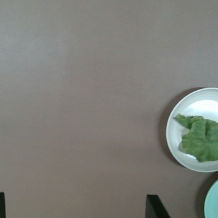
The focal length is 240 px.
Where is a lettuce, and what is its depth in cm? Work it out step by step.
Location: (205, 139)
Edges: (198, 116), (206, 161)
Apparent span = sqrt((206 - 198)**2 + (161 - 116)**2) = 46 px
True span ~ 11.1 cm
Depth = focal length * true span / apparent span = 240 * 11.1 / 46 = 57.9 cm
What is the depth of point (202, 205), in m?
0.600
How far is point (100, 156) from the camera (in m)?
0.587
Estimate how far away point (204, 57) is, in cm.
54.4
